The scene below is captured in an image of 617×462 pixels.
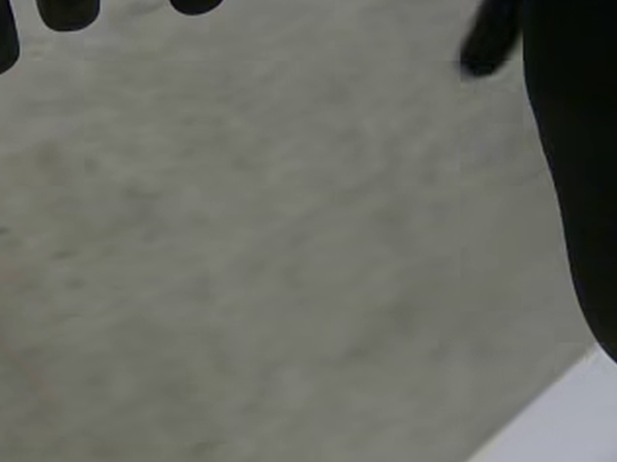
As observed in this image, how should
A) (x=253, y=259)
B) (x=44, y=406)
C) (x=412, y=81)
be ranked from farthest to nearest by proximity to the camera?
1. (x=412, y=81)
2. (x=253, y=259)
3. (x=44, y=406)

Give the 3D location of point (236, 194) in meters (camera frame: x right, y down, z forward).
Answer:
(-0.073, -0.035, 0.763)

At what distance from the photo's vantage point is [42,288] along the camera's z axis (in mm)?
645

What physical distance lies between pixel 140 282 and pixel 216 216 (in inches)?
4.14

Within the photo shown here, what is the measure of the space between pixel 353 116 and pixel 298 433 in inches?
13.75

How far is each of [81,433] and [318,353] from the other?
0.805 ft

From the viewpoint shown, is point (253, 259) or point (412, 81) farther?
point (412, 81)

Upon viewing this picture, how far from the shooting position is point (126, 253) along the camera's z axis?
0.691 m

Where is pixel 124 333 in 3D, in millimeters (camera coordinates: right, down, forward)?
(-164, 92, 669)

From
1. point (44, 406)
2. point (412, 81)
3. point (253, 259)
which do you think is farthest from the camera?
point (412, 81)

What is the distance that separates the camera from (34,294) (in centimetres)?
64.0

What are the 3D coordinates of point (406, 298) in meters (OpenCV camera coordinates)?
(0.101, 0.072, 0.825)

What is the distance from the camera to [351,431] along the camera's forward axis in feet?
2.458

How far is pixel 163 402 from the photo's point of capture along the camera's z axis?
2.190ft

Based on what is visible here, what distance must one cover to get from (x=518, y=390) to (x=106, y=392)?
456 mm

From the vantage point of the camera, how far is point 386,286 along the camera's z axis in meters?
0.817

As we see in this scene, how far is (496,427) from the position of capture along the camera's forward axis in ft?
2.734

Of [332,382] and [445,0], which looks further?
[445,0]

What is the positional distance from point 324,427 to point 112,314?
0.760 feet

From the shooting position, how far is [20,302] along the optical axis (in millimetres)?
632

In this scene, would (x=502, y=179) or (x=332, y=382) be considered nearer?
(x=332, y=382)

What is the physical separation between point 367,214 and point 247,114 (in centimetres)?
16.4

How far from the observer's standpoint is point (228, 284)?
73.1 centimetres
